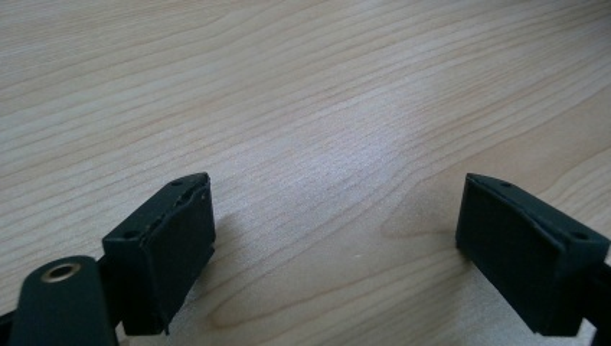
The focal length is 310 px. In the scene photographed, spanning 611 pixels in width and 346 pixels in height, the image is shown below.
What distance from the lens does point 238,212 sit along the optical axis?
109mm

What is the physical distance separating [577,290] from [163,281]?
3.29 inches

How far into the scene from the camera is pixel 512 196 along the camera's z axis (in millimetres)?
73

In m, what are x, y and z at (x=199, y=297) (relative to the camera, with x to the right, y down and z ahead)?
(-0.033, 0.039, 0.097)

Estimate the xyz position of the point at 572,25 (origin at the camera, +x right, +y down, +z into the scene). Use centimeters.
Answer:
(13.2, -7.3, 15.4)

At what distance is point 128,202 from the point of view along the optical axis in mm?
111

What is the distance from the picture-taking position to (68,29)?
15.2 cm

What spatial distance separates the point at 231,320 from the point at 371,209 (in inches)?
2.26

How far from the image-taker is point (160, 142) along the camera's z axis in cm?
12.2

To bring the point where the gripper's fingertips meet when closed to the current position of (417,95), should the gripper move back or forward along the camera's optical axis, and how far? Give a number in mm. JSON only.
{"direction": "forward", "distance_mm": 19}

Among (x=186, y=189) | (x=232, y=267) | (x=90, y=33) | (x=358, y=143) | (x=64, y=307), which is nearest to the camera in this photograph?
(x=64, y=307)

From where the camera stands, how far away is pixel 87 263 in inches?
2.44

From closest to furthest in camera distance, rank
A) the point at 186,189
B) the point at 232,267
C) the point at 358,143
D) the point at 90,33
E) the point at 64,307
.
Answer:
the point at 64,307, the point at 186,189, the point at 232,267, the point at 358,143, the point at 90,33

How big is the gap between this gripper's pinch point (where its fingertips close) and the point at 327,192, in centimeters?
0.2

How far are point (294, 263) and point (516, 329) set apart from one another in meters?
0.069

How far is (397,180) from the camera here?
11.5cm

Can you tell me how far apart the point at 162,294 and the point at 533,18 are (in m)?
0.200

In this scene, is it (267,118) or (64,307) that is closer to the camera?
(64,307)

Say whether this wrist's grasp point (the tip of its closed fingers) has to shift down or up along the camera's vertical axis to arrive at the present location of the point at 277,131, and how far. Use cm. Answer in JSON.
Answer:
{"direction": "up", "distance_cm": 2.4}

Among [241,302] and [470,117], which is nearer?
[241,302]

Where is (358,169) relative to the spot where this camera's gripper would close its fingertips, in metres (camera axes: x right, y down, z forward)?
(0.010, -0.009, 0.003)

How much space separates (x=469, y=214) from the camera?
8.5 centimetres

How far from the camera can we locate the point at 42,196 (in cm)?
11.1

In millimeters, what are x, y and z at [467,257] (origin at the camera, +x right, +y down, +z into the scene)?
(53, 28, 102)

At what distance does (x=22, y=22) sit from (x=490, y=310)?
0.236 metres

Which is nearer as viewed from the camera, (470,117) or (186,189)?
(186,189)

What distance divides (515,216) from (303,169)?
0.224 ft
